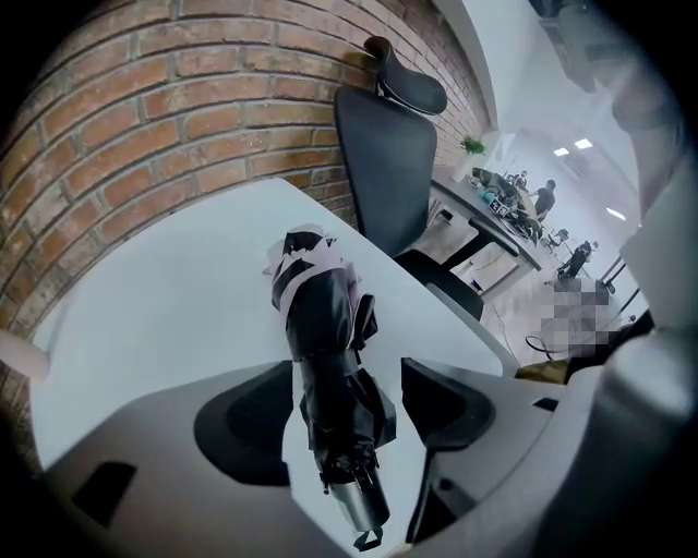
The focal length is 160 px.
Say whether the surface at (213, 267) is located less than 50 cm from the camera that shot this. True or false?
True.
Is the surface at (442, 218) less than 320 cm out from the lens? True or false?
True.
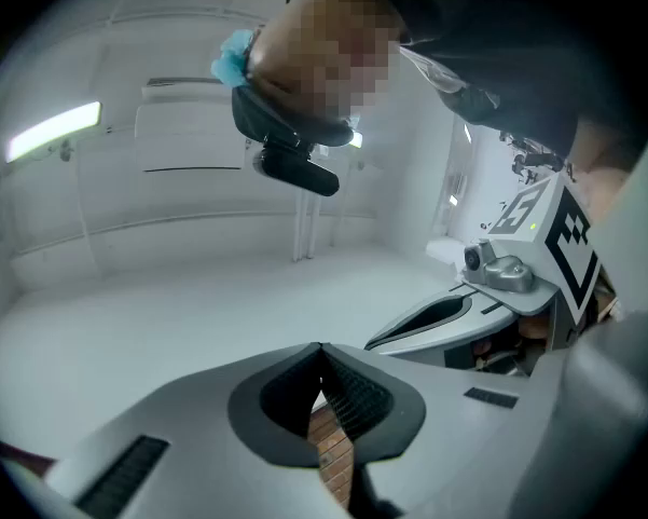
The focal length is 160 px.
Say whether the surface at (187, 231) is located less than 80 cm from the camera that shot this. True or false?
False.
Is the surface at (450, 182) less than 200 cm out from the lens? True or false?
False.
